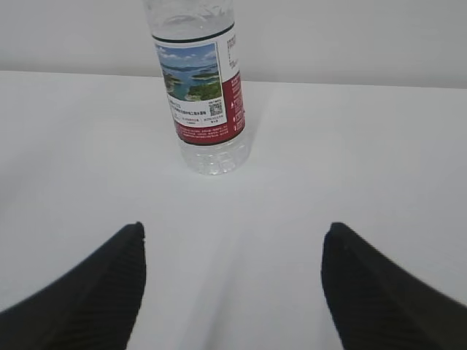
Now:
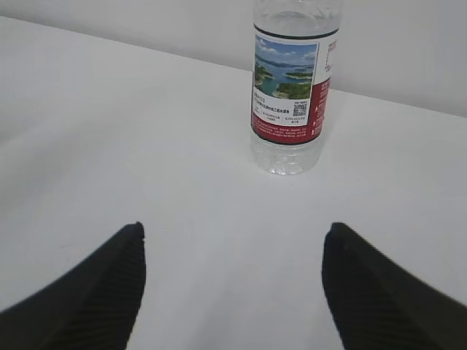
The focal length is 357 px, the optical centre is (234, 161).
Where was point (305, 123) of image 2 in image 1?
[225, 121]
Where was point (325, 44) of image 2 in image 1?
[223, 42]
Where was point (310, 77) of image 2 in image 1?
[217, 76]
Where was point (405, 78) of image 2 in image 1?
[321, 59]
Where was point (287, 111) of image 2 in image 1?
[204, 113]
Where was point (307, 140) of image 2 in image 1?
[231, 136]
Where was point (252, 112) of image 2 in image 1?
[174, 119]
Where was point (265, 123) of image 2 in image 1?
[187, 128]
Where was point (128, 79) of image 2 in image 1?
[51, 109]
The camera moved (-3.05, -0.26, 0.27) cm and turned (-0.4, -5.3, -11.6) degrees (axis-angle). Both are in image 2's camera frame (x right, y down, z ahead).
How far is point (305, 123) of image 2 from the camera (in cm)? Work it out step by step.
Match in image 1: (225, 121)
Lens distortion: small
With the camera's turn undone = (225, 121) rotated by (0.4, 5.3, 11.6) degrees = (266, 121)
Disparity in x = 266 - 305 = -39 px
Pixels from centre = 266 - 234 = 32 px
Depth = (focal length * move right - pixels from centre * move ahead) / disparity = (357 * (-3.05) - 32 * 0.27) / (-39) = (-1088.85 - 8.64) / (-39) = -1097.49 / (-39) = 28.1 cm
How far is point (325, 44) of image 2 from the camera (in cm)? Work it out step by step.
Match in image 1: (223, 42)
Lens distortion: small
With the camera's turn undone = (223, 42) rotated by (0.4, 5.3, 11.6) degrees = (280, 42)
Disparity in x = 280 - 325 = -45 px
Pixels from centre = 280 - 234 = 46 px
Depth = (focal length * move right - pixels from centre * move ahead) / disparity = (357 * (-3.05) - 46 * 0.27) / (-45) = (-1088.85 - 12.42) / (-45) = -1101.27 / (-45) = 24.5 cm
